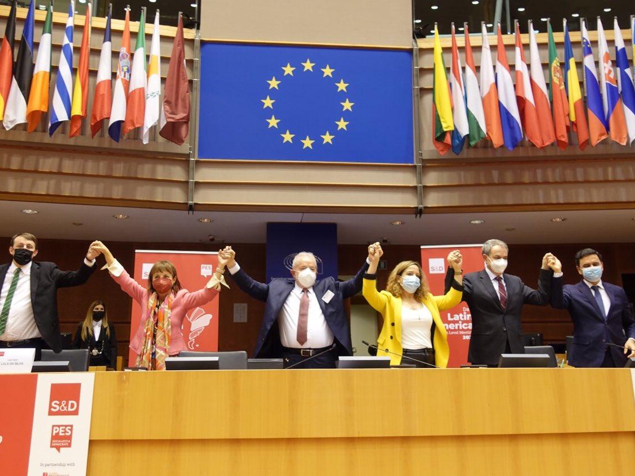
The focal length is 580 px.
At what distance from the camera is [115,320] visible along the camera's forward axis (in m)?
8.95

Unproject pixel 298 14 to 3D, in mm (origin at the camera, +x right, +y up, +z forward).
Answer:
(-242, 2768, 7201)

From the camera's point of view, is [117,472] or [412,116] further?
[412,116]

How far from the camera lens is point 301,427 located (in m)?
2.29

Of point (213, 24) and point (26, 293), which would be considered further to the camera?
point (213, 24)

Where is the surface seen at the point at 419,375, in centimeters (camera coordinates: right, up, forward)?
(42, -56, 239)

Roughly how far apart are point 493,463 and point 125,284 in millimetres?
2734

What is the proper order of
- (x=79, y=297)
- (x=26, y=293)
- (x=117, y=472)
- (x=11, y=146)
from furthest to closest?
(x=79, y=297) > (x=11, y=146) > (x=26, y=293) > (x=117, y=472)

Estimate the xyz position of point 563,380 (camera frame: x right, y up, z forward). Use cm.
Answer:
(102, -59, 242)

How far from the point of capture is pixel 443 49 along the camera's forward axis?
7178 millimetres

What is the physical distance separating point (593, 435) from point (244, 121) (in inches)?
213

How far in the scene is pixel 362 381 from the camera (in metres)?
2.36

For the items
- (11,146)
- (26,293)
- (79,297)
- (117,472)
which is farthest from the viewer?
(79,297)

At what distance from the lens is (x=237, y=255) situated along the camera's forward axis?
9356 mm

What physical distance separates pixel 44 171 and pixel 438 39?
483 centimetres

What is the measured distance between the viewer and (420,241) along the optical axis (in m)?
9.15

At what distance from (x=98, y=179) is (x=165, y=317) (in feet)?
10.5

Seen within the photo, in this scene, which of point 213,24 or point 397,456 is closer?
point 397,456

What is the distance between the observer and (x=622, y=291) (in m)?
4.12

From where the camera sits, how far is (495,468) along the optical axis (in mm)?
2307

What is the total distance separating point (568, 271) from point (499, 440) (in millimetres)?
7949

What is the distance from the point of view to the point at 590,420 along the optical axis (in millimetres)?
2379

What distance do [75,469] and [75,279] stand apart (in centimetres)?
203
